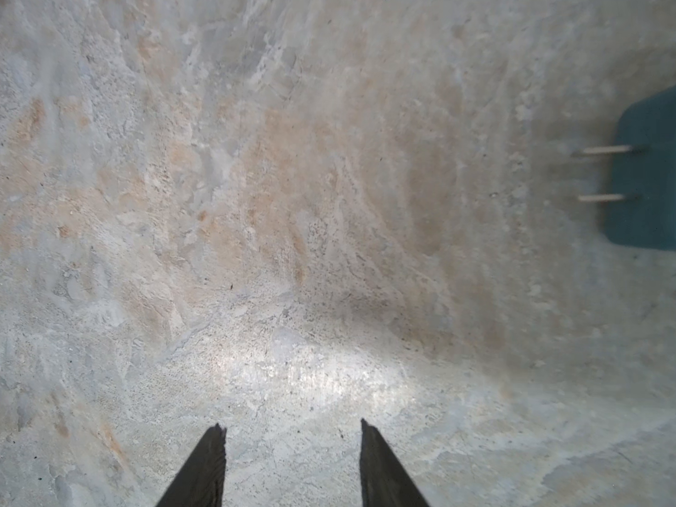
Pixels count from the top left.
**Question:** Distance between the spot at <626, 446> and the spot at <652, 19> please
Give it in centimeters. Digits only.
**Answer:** 13.4

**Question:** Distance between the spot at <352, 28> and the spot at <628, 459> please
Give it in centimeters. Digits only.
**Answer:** 18.4

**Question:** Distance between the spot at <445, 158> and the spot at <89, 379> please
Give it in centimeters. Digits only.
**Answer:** 22.3

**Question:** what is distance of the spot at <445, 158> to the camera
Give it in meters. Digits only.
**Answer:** 0.127

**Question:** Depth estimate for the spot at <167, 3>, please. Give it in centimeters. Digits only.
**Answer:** 13.6

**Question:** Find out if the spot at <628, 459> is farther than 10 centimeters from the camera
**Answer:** yep

